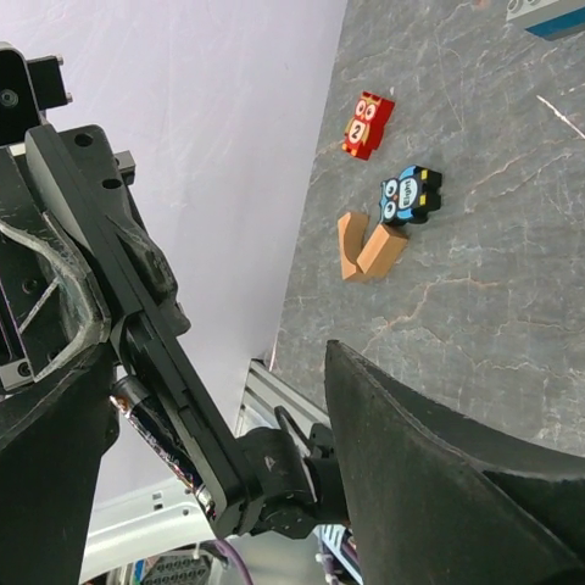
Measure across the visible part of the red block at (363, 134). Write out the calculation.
True size ≈ 6.7 cm
Endpoints: (355, 156), (377, 97)
Apparent size = √((377 − 355)² + (156 − 97)²) = 63 px
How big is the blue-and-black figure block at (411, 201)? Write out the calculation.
True size ≈ 5.6 cm
Endpoints: (411, 166), (411, 222)
Apparent size = 222 − 166 = 56 px
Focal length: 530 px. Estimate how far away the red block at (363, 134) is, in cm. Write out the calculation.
Depth = focal length × true size ÷ apparent size = 530 × 6.7 ÷ 63 = 56.4 cm
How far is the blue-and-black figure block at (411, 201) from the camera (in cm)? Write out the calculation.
Depth = focal length × true size ÷ apparent size = 530 × 5.6 ÷ 56 = 53.0 cm
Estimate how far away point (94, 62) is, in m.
0.656
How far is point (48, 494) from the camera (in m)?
0.091
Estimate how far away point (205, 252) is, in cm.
75.2
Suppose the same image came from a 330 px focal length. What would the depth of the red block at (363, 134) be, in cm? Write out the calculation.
Depth = focal length × true size ÷ apparent size = 330 × 6.7 ÷ 63 = 35.1 cm
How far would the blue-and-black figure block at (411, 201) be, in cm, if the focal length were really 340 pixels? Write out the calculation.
Depth = focal length × true size ÷ apparent size = 340 × 5.6 ÷ 56 = 34.0 cm
